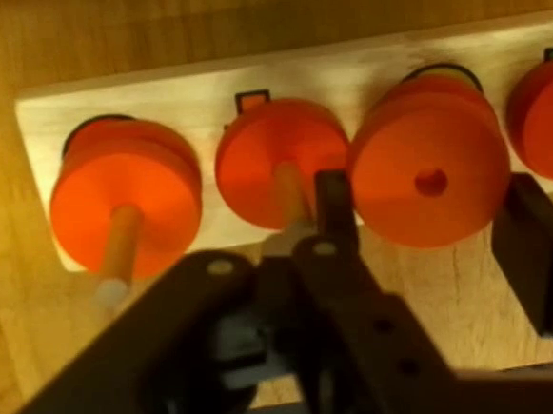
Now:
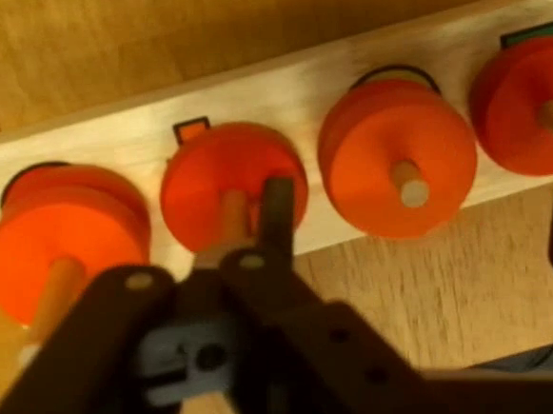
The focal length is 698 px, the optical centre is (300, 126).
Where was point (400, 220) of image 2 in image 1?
moved
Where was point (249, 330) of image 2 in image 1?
on the gripper
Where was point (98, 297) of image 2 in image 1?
on the gripper
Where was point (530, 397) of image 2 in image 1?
on the gripper
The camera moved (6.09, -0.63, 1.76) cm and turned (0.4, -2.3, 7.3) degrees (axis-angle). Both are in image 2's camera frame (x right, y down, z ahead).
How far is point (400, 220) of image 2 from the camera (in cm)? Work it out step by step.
In image 1: it moved, so can't triangulate
Depth: about 16.3 cm
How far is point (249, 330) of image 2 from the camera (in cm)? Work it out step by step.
In image 1: it moves with the camera, so can't triangulate
Depth: about 10.9 cm
